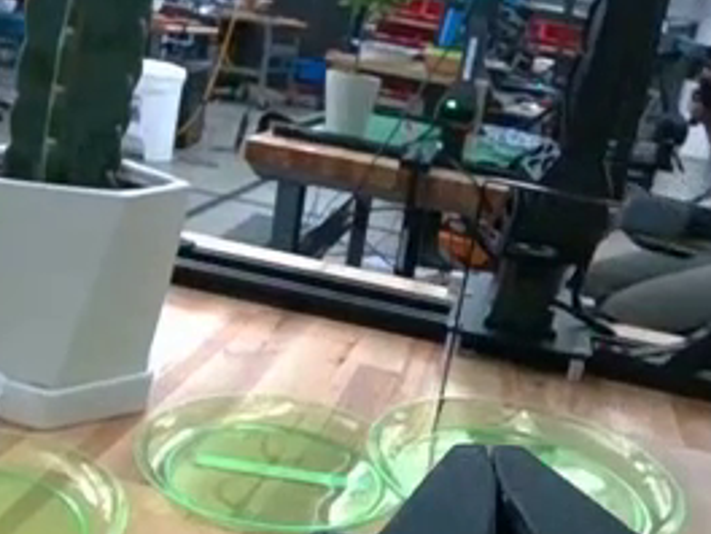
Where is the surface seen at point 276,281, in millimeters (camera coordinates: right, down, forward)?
(-71, 15, 810)

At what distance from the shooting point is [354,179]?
1784 millimetres

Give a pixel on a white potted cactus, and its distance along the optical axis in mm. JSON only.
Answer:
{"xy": [63, 246], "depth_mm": 487}

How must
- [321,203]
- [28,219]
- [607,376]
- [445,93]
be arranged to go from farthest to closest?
[321,203]
[445,93]
[607,376]
[28,219]

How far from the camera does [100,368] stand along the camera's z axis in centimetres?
52.7

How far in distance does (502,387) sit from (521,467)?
603 mm

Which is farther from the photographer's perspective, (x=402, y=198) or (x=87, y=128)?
(x=402, y=198)

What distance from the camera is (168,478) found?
480 mm

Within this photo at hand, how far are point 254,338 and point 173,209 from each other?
0.20m

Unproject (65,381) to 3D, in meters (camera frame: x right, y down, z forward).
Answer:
(-0.167, 0.067, 0.514)

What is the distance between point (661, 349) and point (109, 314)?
47.8 cm

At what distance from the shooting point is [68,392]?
1.686ft

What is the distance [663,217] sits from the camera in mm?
416

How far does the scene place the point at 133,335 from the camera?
537 millimetres

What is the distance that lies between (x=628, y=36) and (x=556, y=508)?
2.083 ft

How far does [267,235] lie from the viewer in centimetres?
246.8

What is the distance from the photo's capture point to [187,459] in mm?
503

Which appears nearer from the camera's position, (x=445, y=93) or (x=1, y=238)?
(x=1, y=238)
